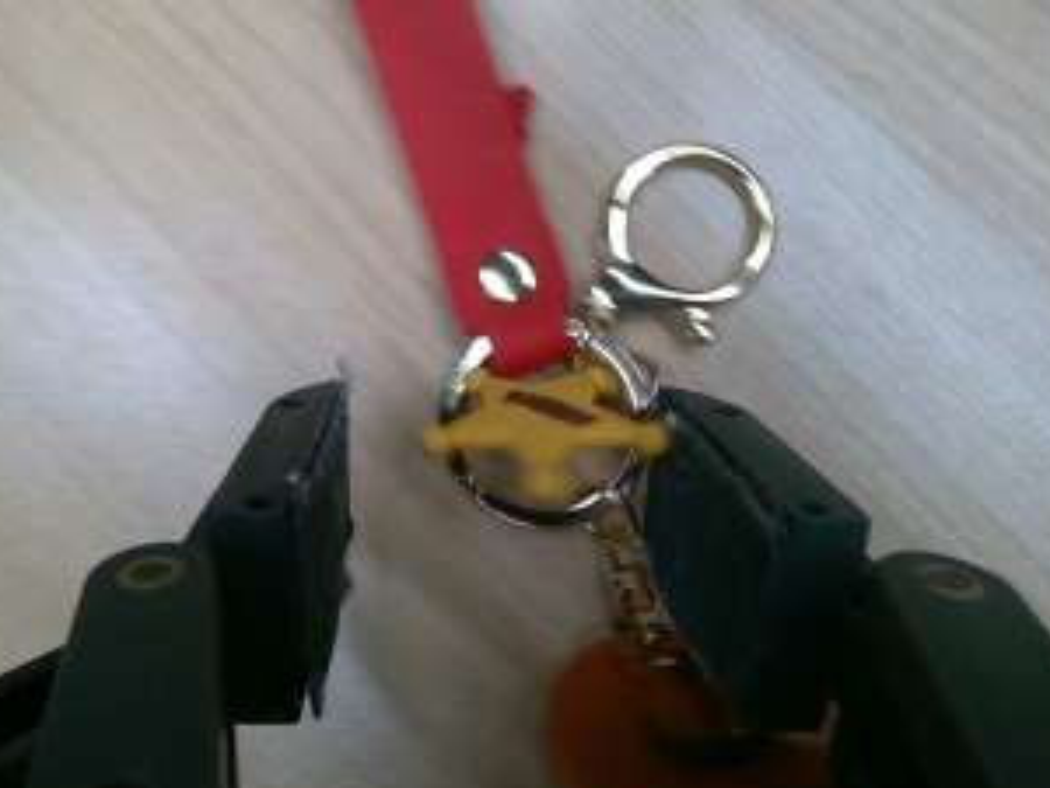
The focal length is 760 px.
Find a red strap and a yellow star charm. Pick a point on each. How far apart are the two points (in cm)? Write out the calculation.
Red strap: pixel (456, 113), depth ≈ 10.9 cm
Yellow star charm: pixel (537, 422), depth ≈ 9.1 cm
Offset across the image ≈ 4.5 cm
Depth offset = 10.9 − 9.1 = 1.8 cm
Total distance = √(offset across the image² + depth offset²) = √(4.5² + 1.8²) = 4.8 cm
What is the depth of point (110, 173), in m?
0.12
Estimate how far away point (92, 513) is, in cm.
12.0
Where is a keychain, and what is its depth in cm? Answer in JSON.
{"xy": [670, 775], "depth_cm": 8.9}
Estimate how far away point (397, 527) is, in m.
0.12
